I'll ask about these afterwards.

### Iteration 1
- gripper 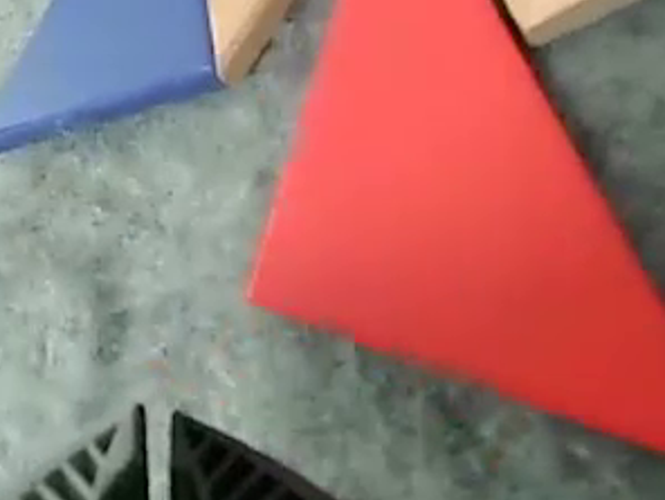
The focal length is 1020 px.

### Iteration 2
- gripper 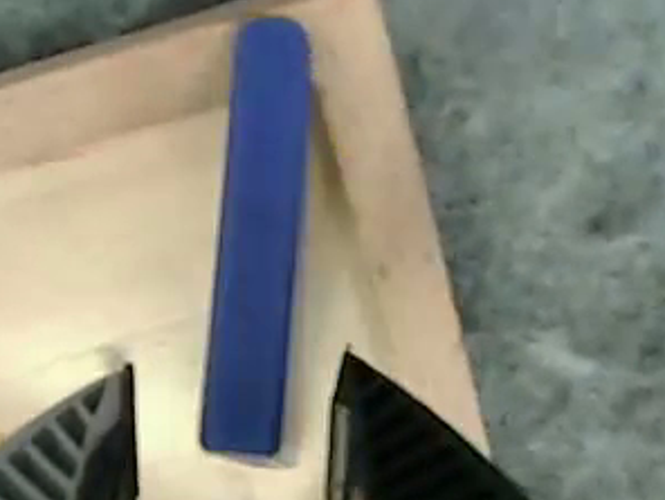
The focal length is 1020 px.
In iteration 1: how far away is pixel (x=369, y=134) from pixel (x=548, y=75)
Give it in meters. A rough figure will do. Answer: 0.02
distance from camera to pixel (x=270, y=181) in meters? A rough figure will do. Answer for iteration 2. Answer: 0.12
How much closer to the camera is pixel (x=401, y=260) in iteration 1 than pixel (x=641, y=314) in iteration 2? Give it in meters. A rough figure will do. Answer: 0.02
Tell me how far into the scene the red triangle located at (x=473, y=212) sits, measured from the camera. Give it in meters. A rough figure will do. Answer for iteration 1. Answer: 0.12
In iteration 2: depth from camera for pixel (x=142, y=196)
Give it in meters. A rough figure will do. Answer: 0.14
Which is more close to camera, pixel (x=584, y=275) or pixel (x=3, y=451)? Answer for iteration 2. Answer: pixel (x=3, y=451)
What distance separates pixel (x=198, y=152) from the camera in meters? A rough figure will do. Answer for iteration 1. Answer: 0.14
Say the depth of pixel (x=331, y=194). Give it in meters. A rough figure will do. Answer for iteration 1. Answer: 0.13
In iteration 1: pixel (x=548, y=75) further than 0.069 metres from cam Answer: yes
